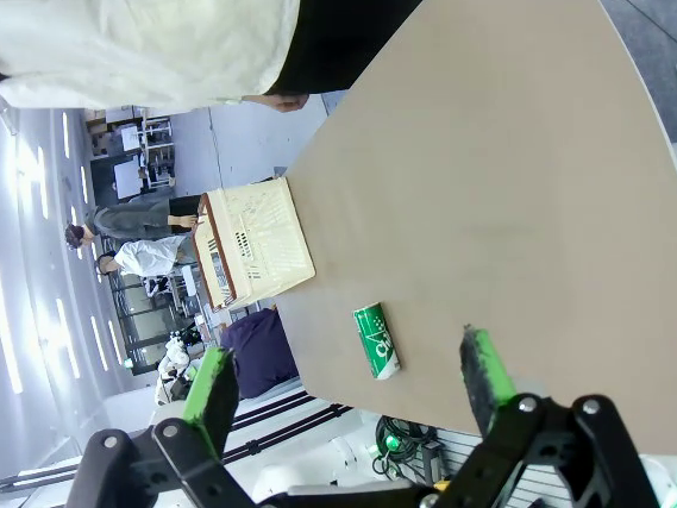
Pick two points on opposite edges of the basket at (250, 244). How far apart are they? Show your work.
Real size ~ 26.3 cm
Edge pixels: (234, 188), (266, 296)
Size in pixels = sqrt((266 - 234)**2 + (296 - 188)**2) = 113 px
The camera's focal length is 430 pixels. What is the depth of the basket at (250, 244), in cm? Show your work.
Distance = focal length * real size / size in pixels = 430 * 26.3 / 113 = 100.1 cm
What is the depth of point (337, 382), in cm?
104.5
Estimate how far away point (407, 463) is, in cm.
102.1
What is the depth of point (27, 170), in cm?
415.9
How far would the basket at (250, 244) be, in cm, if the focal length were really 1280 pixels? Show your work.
Distance = focal length * real size / size in pixels = 1280 * 26.3 / 113 = 297.9 cm
